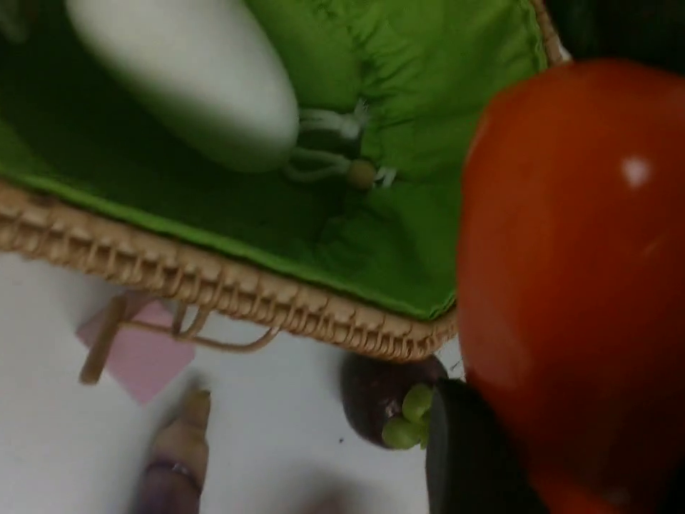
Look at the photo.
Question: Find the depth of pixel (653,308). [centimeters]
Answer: About 8.3 centimeters.

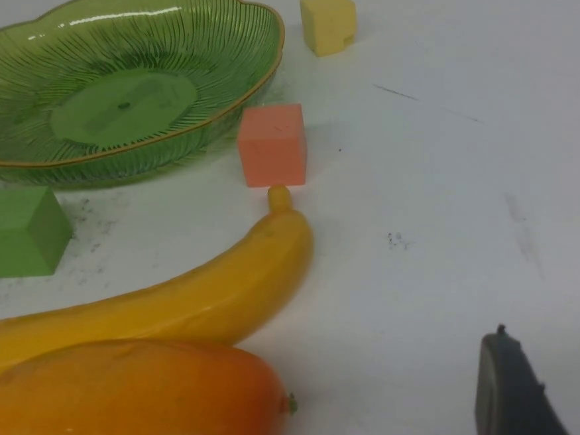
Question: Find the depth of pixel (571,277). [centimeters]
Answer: About 28.6 centimeters.

